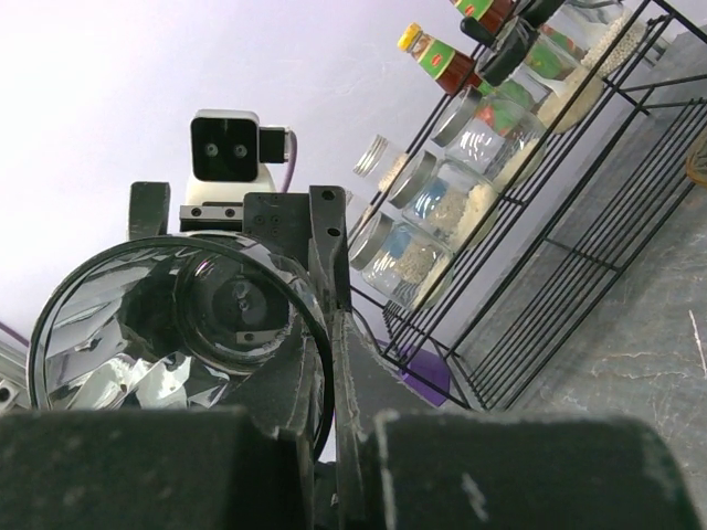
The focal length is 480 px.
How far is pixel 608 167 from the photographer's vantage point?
66.1 cm

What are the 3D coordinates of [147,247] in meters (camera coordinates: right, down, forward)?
(-0.067, -0.006, 0.151)

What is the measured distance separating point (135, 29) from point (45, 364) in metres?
0.72

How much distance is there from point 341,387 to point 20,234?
2.891 feet

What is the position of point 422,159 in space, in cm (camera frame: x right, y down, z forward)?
(7.3, -11.2, 51.3)

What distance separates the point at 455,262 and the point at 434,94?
1.133ft

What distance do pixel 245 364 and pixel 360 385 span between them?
91 millimetres

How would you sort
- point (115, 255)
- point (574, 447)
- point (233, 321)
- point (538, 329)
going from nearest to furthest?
point (574, 447)
point (115, 255)
point (233, 321)
point (538, 329)

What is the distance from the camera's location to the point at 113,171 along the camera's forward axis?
75.7cm

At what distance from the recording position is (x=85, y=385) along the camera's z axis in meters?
0.16

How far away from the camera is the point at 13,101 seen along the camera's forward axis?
721 millimetres

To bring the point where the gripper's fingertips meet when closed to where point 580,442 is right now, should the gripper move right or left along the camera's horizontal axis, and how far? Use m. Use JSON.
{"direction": "right", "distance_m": 0.024}

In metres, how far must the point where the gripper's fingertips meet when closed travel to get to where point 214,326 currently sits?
0.05

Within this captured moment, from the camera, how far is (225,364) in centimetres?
16.8

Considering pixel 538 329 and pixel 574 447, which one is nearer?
pixel 574 447

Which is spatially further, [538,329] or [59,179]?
[59,179]

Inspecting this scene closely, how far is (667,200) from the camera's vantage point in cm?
52.4

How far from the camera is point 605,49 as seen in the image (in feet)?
1.50

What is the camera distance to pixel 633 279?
50.3cm

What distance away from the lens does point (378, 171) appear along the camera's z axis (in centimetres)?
60.4

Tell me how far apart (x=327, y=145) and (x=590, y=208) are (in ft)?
1.30

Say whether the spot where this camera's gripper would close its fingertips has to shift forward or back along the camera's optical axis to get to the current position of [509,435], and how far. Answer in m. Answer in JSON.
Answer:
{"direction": "back", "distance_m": 0.116}

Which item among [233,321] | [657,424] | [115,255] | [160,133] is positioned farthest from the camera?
[160,133]

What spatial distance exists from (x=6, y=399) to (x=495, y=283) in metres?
0.85

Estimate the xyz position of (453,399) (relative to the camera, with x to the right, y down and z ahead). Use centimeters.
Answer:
(13.8, 18.6, 66.7)

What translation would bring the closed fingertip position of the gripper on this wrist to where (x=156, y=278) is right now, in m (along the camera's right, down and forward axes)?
(-0.061, -0.013, 0.017)

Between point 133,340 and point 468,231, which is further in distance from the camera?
point 468,231
